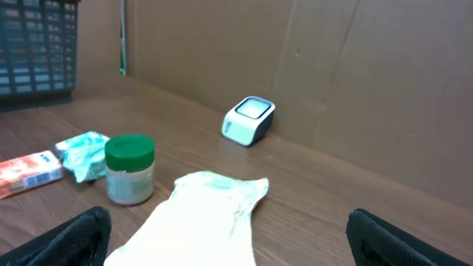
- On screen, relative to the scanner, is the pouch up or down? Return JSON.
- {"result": "down"}
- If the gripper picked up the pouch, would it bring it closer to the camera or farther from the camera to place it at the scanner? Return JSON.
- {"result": "farther"}
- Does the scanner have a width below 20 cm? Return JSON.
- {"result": true}
